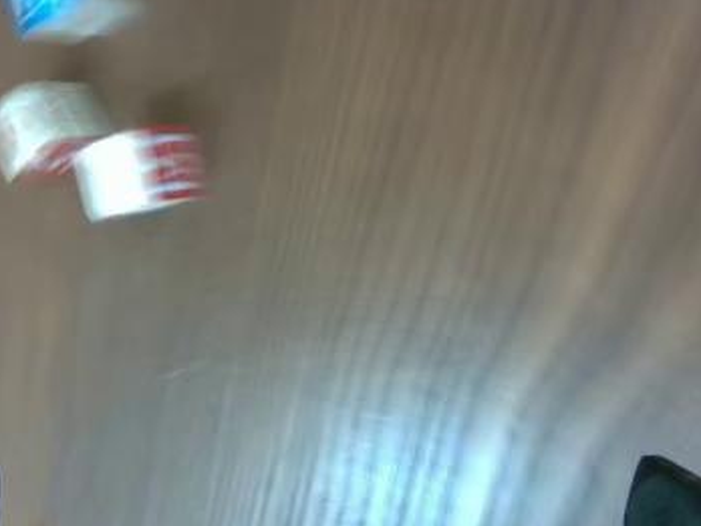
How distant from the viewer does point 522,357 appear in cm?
21.2

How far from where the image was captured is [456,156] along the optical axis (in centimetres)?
21.0

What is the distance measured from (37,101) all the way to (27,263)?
0.105m

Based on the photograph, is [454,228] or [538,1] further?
[454,228]

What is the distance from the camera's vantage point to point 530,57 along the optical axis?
0.193 m

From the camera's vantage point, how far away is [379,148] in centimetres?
22.4

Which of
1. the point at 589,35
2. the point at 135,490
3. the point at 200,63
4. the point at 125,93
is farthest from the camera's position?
the point at 135,490

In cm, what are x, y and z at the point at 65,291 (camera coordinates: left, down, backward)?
(14.7, 1.5, -32.8)

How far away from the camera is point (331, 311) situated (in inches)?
9.69

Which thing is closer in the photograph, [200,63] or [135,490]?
[200,63]

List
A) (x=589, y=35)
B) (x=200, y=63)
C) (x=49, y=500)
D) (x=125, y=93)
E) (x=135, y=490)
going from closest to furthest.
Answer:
(x=589, y=35)
(x=200, y=63)
(x=125, y=93)
(x=135, y=490)
(x=49, y=500)

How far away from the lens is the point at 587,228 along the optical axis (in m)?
0.195

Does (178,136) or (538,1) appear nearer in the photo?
(538,1)

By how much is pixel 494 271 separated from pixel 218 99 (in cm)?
12.6

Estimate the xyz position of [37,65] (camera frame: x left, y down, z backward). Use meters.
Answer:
(0.153, -0.097, -0.308)

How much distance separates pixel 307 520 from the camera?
27.3 centimetres

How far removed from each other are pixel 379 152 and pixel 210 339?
0.379ft

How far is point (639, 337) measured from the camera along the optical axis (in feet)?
0.636

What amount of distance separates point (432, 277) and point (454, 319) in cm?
1.6

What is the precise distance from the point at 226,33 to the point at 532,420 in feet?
0.582

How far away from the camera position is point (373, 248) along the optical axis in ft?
0.761

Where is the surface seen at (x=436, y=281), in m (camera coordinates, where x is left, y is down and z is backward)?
(-0.029, 0.006, -0.223)

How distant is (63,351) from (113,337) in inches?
1.77
